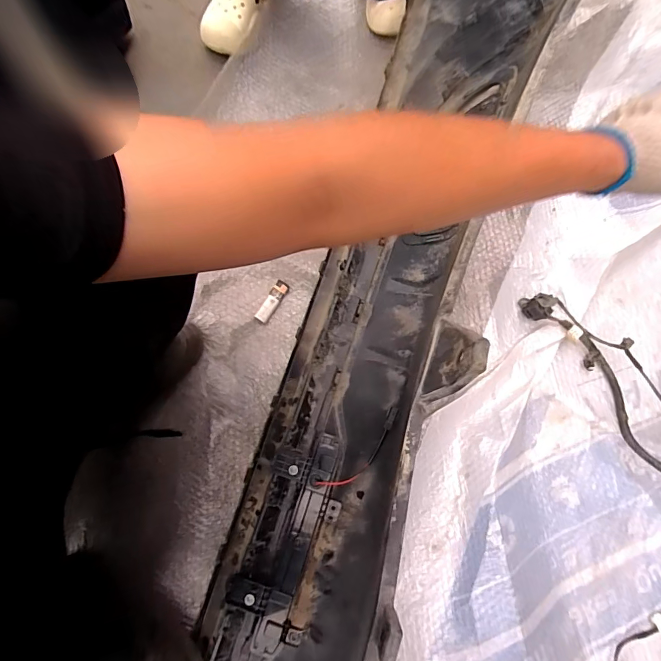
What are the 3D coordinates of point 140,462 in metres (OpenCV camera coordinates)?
(-0.292, 0.205, 0.611)

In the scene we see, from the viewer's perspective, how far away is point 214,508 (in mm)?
592

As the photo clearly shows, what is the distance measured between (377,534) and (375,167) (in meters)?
0.475

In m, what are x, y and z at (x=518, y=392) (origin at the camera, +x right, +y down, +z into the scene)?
(0.310, 0.104, 0.641)

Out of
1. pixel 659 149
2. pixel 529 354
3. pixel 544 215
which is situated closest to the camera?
pixel 659 149

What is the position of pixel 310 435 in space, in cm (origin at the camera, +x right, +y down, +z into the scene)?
(-3.1, 16.7, 62.2)

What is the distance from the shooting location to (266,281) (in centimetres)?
69.3

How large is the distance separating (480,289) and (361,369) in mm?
253

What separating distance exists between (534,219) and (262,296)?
51.2 cm

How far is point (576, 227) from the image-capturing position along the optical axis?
0.714 m

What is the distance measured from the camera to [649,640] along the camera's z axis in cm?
56.3

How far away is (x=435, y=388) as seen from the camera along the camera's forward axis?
16.64 inches

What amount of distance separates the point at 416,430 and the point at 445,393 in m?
0.051

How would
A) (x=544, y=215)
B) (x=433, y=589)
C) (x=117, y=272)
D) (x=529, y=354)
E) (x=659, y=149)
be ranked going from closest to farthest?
1. (x=117, y=272)
2. (x=659, y=149)
3. (x=433, y=589)
4. (x=529, y=354)
5. (x=544, y=215)

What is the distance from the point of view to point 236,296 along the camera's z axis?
2.256 ft

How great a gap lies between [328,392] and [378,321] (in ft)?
0.469

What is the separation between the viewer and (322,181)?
223mm

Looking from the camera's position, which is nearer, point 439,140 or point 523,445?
point 439,140

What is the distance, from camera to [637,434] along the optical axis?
0.633 m

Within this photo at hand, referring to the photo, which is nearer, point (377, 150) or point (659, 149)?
point (377, 150)

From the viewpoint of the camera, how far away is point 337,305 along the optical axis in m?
0.647

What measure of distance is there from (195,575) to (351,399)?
1.129 feet

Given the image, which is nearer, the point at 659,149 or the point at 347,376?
the point at 659,149
